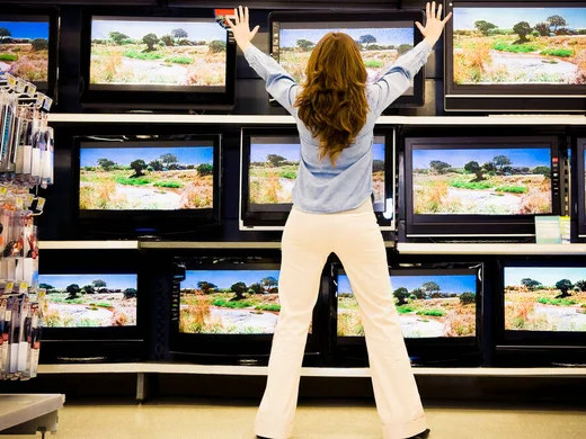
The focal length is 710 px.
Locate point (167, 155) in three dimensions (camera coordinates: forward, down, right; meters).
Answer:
(3.68, -0.33, -0.65)

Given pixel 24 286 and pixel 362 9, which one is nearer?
pixel 24 286

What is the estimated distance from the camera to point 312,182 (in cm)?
252

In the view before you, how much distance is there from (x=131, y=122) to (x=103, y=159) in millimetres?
258

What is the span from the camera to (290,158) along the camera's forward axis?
3645 mm

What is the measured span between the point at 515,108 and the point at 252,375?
191cm

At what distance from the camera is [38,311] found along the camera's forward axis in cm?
227

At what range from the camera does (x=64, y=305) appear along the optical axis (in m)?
3.58

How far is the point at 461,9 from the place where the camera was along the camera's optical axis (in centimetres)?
363

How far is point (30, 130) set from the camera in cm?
227

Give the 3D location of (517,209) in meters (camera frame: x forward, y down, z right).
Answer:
(3.55, -0.05, 1.13)

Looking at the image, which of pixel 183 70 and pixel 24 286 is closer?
pixel 24 286

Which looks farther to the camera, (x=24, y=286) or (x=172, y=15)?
(x=172, y=15)

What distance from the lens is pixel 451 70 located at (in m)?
3.61

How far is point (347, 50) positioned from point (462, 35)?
54.3 inches

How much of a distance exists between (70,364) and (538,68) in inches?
109

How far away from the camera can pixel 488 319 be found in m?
3.86

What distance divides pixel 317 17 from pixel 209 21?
22.1 inches

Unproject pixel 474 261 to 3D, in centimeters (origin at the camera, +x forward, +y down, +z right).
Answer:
(368, 22, 95)

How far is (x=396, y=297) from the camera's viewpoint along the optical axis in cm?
350

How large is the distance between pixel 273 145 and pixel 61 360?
59.5 inches
